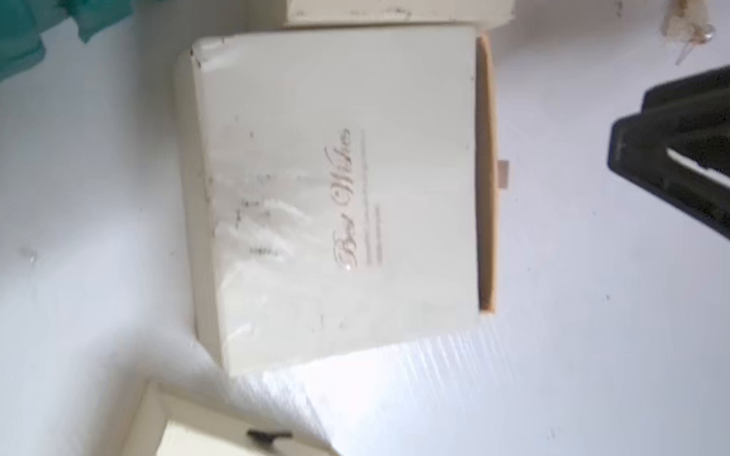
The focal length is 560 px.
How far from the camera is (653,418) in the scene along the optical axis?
30.1 cm

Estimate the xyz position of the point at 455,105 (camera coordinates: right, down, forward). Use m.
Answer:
(0.025, -0.035, 0.186)

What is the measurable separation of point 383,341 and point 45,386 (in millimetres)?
109

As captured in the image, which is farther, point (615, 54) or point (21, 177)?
point (615, 54)

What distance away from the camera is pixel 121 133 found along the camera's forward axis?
16.5cm

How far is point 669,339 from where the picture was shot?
30.1 cm

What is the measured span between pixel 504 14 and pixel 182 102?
0.10 metres

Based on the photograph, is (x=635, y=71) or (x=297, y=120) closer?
(x=297, y=120)

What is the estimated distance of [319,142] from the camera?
0.16 meters

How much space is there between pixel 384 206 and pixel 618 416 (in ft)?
0.59

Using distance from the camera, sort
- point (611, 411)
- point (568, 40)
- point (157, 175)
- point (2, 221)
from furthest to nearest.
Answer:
1. point (611, 411)
2. point (568, 40)
3. point (157, 175)
4. point (2, 221)

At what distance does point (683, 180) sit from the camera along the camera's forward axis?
0.18 m

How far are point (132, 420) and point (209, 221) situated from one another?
75mm

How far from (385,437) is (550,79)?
15.0 centimetres

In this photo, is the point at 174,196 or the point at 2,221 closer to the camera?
the point at 2,221

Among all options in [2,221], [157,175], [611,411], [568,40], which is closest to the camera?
[2,221]

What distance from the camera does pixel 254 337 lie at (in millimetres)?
158

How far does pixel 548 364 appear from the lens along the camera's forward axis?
10.39 inches

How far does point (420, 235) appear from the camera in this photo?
0.18m

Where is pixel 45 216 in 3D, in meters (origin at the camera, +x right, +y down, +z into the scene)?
(-0.098, -0.004, 0.154)

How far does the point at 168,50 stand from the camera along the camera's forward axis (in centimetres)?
17.1

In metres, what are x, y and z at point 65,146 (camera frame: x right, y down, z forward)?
(-0.092, -0.024, 0.156)

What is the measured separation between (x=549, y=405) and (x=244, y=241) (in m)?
0.17
